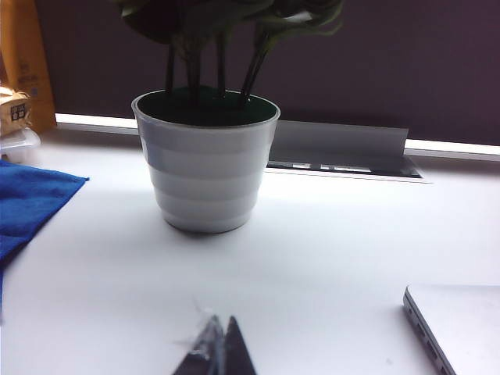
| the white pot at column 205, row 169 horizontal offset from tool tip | Left by 4.3 centimeters |
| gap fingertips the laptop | 26.2 centimeters |
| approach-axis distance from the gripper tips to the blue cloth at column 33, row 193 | 31.4 centimeters |
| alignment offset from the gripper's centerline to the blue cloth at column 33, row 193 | Left by 26.8 centimeters and down by 13.9 centimeters |
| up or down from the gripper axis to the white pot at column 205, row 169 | Down |
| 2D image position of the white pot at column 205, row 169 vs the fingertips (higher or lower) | Higher |
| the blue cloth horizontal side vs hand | Left |
